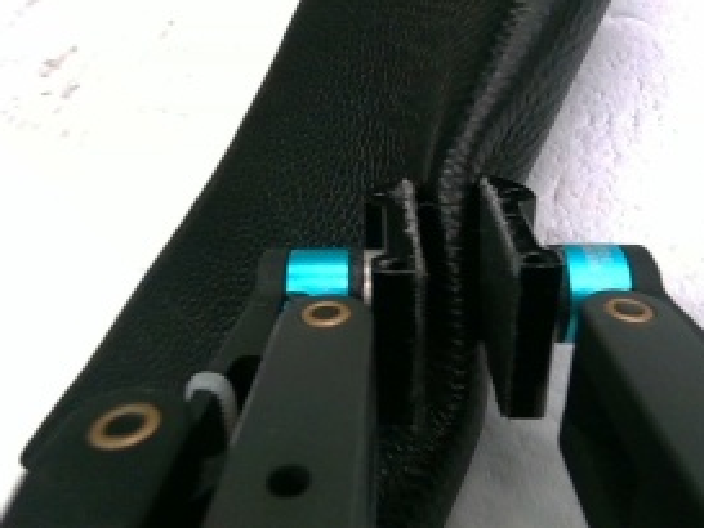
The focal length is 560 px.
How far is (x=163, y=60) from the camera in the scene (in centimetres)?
22.3

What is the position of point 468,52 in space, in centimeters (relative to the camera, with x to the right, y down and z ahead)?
(2.4, -4.4, 11.5)

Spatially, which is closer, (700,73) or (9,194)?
(700,73)

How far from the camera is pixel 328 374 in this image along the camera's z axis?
0.064 metres

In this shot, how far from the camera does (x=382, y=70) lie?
136mm

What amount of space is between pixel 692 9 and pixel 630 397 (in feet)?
0.404

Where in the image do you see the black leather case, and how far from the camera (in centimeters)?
[370,91], 13.5 centimeters

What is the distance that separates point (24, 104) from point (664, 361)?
271 millimetres

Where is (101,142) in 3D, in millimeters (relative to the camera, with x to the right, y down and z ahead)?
(-91, -44, 212)

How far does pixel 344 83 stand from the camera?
0.464ft

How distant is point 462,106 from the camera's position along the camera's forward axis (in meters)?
0.109

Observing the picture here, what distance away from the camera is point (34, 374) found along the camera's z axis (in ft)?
0.543

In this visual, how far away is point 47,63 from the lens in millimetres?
263

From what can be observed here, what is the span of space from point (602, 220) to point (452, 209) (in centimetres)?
3.7

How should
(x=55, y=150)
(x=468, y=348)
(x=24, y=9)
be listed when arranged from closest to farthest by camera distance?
1. (x=468, y=348)
2. (x=55, y=150)
3. (x=24, y=9)

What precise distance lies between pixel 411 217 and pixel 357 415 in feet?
0.149

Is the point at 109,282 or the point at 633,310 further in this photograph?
the point at 109,282

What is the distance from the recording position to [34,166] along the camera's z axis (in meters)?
0.222
